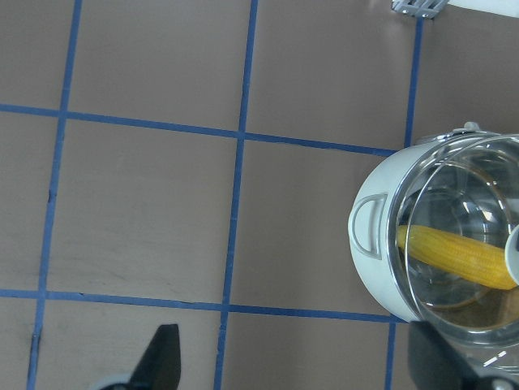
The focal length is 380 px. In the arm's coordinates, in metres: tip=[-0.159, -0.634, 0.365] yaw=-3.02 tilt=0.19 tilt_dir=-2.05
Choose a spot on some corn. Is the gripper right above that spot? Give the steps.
Corn: at (471, 259)
Going straight down, the gripper lands at: (242, 252)
Offset right in the picture ≈ 0.278 m
Offset up in the picture ≈ -0.006 m
Picture right, in the arm's axes = (cos(yaw), sin(yaw)) = (cos(-3.02), sin(-3.02)) = (-0.993, -0.121)
Picture up, in the arm's axes = (-sin(yaw), cos(yaw)) = (0.121, -0.993)
Move = offset right × picture right + offset up × picture up = 0.278 × (-0.993, -0.121) + (-0.006) × (0.121, -0.993) = (-0.277, -0.028) m
Goal = tip + move = (-0.159, -0.634) + (-0.277, -0.028) = (-0.436, -0.662) m
Distance to move = √((-0.277)² + (-0.028)²) = 0.278 m
Lined up (within 0.02 m)? 0.278 ≥ 0.02, so no
